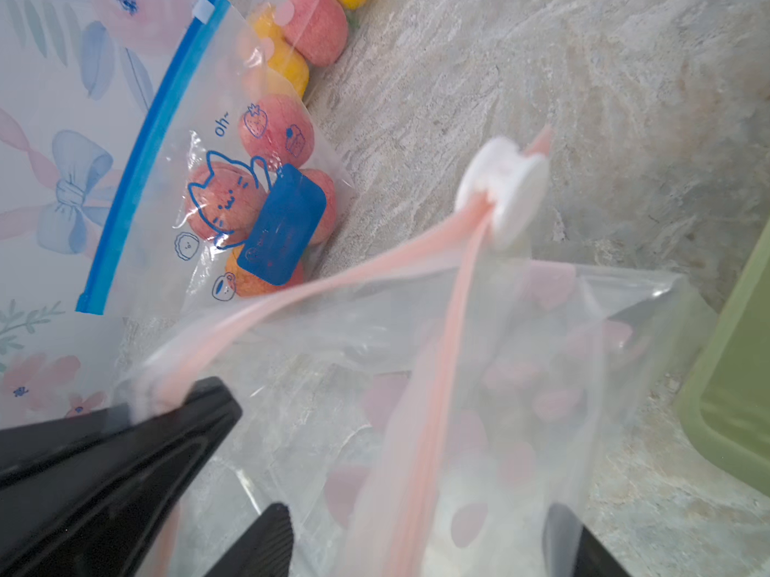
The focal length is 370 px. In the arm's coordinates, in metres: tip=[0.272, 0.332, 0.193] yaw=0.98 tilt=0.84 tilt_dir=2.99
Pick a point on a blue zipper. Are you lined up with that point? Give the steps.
Blue zipper: pixel (143, 157)
Going straight down, the gripper lands at: (534, 464)
Offset right in the image ≈ -0.230 m
Offset up in the image ≈ 0.192 m
Image right, in the arm's axes = (cos(yaw), sin(yaw)) = (cos(0.98), sin(0.98)) = (0.557, 0.830)
Image up, in the arm's axes = (-sin(yaw), cos(yaw)) = (-0.830, 0.557)
Move = offset right × image right + offset up × image up = -0.230 × (0.557, 0.830) + 0.192 × (-0.830, 0.557) = (-0.287, -0.084) m
Goal = tip + move = (0.272, 0.332) + (-0.287, -0.084) = (-0.015, 0.248) m
Distance to move = √((-0.287)² + (-0.084)²) = 0.299 m
Lined up (within 0.02 m)? 0.299 ≥ 0.02, so no
